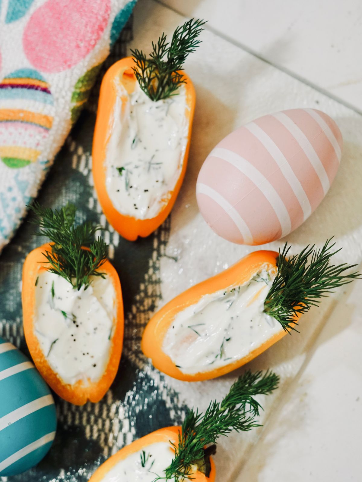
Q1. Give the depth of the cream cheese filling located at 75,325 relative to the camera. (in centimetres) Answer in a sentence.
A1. The depth at the cream cheese filling located at 75,325 is 22.1 cm.

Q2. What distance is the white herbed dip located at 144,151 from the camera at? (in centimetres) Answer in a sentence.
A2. Looking through the camera, the white herbed dip located at 144,151 is about 22.7 cm away.

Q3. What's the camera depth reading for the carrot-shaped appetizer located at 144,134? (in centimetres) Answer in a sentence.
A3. Seen from the camera, the carrot-shaped appetizer located at 144,134 lies at a depth of 22.8 cm.

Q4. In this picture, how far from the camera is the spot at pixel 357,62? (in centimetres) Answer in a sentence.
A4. The spot at pixel 357,62 has a depth from the camera of 24.0 cm.

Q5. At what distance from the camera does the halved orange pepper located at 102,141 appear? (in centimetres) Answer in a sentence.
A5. From the lens, the halved orange pepper located at 102,141 is about 22.5 cm away.

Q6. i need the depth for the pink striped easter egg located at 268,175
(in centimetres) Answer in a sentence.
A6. The pink striped easter egg located at 268,175 appears at a camera distance of 20.5 cm.

